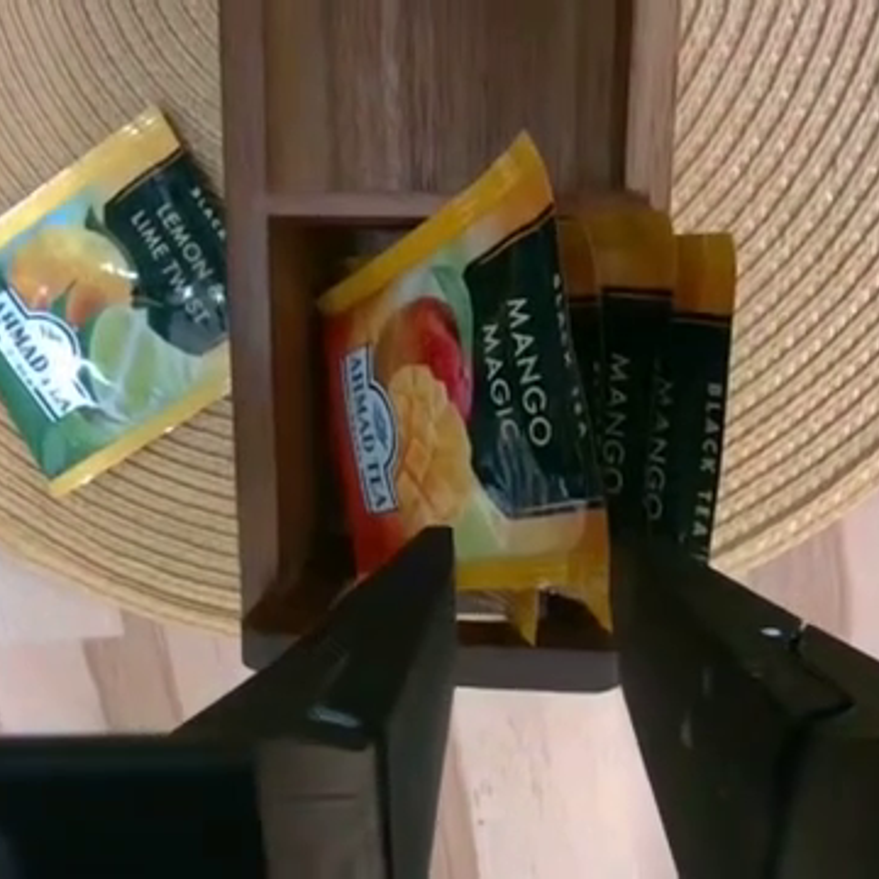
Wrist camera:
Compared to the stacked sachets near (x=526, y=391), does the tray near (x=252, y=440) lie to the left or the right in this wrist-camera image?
left

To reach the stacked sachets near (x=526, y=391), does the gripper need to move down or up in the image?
up

